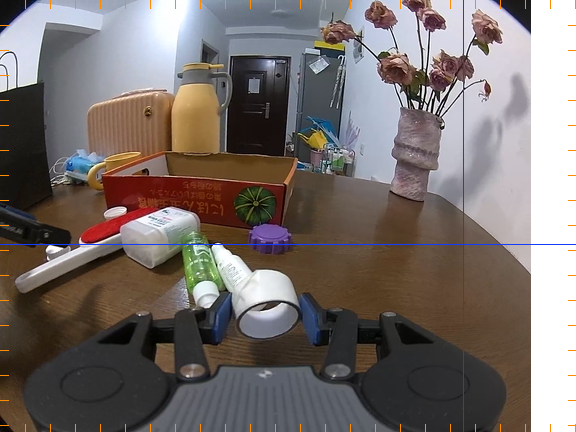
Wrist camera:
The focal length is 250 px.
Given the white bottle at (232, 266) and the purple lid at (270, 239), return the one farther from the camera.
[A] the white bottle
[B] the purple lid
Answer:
[B] the purple lid
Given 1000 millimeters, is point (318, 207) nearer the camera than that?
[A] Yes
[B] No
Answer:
[A] Yes
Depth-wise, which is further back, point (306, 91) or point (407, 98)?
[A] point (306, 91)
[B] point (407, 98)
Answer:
[A] point (306, 91)
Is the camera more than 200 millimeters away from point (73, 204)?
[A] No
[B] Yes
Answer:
[B] Yes
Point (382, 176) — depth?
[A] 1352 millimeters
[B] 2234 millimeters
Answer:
[A] 1352 millimeters
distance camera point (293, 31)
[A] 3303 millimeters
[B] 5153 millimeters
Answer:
[A] 3303 millimeters
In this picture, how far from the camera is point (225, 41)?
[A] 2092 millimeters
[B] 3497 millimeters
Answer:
[B] 3497 millimeters
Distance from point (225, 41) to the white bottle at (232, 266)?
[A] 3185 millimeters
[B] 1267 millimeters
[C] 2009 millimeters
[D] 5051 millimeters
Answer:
[D] 5051 millimeters
